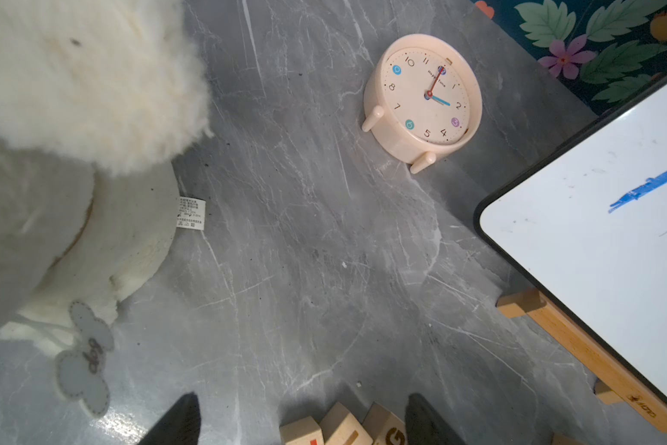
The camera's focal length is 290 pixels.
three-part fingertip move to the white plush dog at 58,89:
left by 55 millimeters; up by 88 millimeters; forward by 9 millimeters
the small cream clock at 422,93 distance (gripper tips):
314 millimeters
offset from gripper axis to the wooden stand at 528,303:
right by 214 millimeters; down by 85 millimeters
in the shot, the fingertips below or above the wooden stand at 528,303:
below
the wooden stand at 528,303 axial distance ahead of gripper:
162 millimeters
